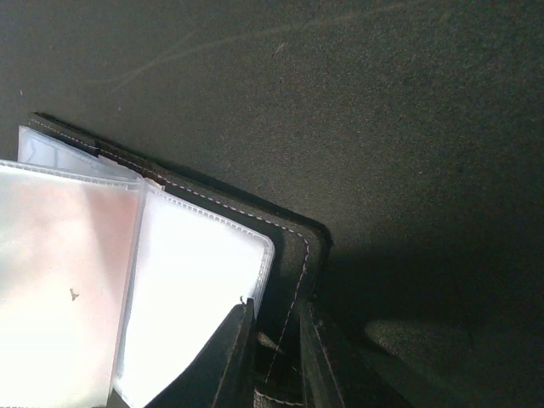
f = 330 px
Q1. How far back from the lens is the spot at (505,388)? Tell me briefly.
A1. From where the picture was taken, the spot at (505,388) is about 2.9 inches away.

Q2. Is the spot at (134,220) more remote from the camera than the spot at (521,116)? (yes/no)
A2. Yes.

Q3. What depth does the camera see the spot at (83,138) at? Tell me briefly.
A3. From where the picture was taken, the spot at (83,138) is about 5.3 inches away.

